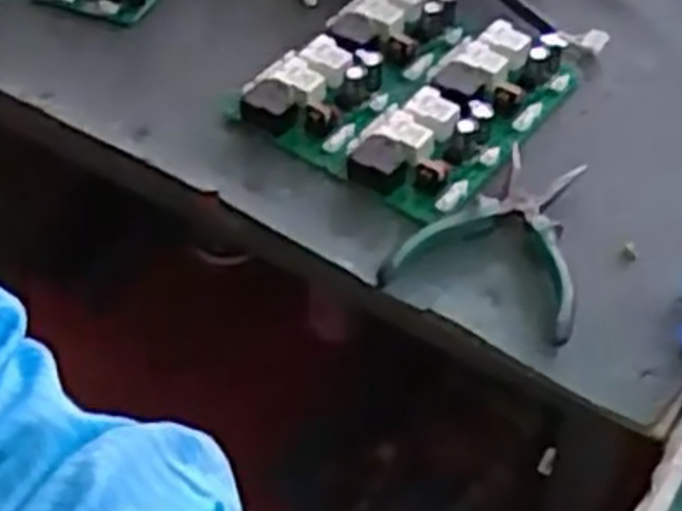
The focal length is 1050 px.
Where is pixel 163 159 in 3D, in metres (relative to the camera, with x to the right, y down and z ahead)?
(-0.116, -0.063, 0.692)

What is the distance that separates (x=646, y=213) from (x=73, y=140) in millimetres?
387

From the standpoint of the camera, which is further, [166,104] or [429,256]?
[166,104]

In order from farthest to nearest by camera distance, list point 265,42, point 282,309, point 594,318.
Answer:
point 282,309 > point 265,42 > point 594,318

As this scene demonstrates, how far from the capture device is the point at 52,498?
0.895ft

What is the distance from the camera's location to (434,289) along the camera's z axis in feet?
2.019

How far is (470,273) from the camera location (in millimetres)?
626

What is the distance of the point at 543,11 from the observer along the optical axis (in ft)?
2.561

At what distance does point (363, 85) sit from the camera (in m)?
0.721

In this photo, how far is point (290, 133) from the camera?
27.90 inches

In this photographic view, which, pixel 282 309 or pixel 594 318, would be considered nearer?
pixel 594 318

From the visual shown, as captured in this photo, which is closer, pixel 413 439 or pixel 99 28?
pixel 99 28

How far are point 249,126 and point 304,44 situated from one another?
7.9cm

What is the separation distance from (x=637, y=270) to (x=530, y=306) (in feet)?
0.244

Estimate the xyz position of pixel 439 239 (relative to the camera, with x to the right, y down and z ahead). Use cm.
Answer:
(6.1, -1.0, 63.9)

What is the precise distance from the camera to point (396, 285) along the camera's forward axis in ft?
2.022

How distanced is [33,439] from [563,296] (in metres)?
0.376

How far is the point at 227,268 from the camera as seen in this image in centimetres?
126.0

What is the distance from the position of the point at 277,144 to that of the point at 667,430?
312mm

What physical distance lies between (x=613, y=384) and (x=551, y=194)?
140mm

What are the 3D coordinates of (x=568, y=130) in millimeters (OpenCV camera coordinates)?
(157, -86, 707)

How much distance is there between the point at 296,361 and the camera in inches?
48.17

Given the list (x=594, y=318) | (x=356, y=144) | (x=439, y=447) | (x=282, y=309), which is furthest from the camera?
(x=282, y=309)
